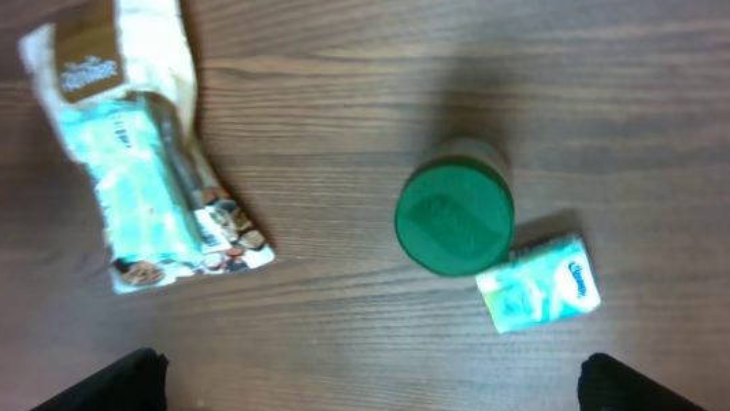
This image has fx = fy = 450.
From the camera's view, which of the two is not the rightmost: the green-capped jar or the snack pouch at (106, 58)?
the snack pouch
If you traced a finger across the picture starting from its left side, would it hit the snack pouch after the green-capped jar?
no
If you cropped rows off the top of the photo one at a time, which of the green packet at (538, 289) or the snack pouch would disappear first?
the snack pouch
